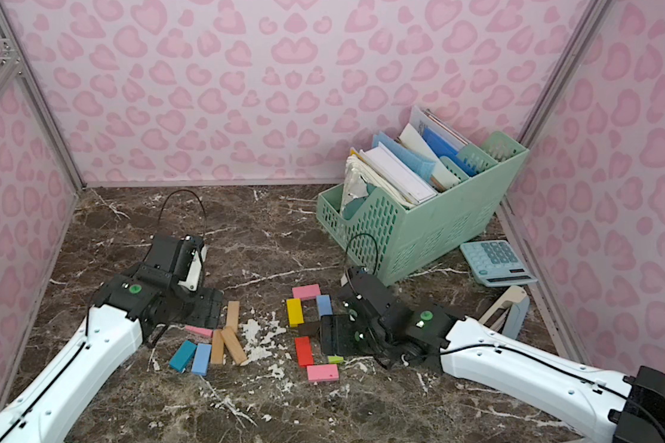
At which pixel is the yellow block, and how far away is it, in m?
(295, 317), 0.966 m
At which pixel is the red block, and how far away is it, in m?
(304, 346), 0.924 m
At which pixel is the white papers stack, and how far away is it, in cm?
(368, 166), 89.7 cm
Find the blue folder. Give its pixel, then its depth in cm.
(440, 145), 99.8 cm
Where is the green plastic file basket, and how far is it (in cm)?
(398, 242), 87.6 cm
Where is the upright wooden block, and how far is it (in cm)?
(233, 305), 98.6 cm
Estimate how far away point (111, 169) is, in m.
1.248
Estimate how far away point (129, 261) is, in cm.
107.9
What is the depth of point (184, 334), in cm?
95.3
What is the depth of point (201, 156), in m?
1.211
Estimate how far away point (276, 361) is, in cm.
91.4
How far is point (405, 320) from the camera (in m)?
0.630
